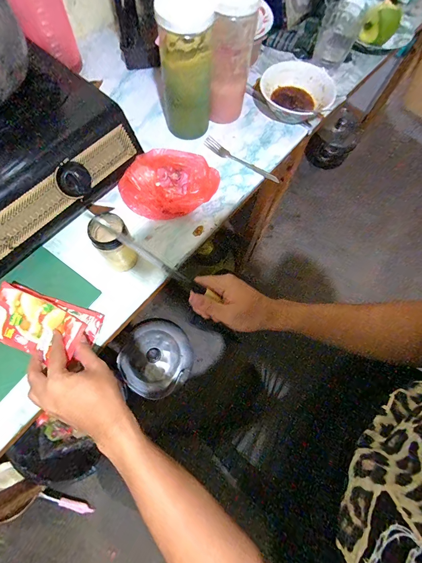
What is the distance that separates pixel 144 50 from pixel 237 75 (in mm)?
293

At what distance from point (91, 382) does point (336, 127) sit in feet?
5.193

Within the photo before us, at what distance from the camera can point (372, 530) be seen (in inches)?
9.60

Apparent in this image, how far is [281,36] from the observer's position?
72.6 centimetres

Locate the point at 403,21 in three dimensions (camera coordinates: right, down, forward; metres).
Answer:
(0.506, -0.684, 0.751)

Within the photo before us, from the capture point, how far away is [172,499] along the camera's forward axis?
1.052 ft

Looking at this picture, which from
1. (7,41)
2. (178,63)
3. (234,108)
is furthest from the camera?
(234,108)

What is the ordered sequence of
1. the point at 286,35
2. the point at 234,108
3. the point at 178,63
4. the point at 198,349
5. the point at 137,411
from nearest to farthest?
the point at 178,63 < the point at 234,108 < the point at 286,35 < the point at 137,411 < the point at 198,349

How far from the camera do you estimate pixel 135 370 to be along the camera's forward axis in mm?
978

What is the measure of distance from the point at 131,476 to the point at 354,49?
3.244ft

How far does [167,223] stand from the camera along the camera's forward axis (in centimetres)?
52.5

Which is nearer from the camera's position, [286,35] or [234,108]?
[234,108]

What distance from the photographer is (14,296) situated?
427mm

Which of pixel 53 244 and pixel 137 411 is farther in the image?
pixel 137 411

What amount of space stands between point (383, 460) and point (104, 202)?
560mm

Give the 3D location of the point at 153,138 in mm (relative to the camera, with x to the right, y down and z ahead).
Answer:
(-125, -310, 618)

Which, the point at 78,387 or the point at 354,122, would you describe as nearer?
the point at 78,387

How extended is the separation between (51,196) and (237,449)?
0.523 m

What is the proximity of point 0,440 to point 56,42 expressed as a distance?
73.7 cm

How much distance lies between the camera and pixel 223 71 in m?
0.529

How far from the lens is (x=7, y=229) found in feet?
1.400

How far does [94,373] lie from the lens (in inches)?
14.45

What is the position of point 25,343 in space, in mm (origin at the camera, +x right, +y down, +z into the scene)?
(-276, 93, 425)
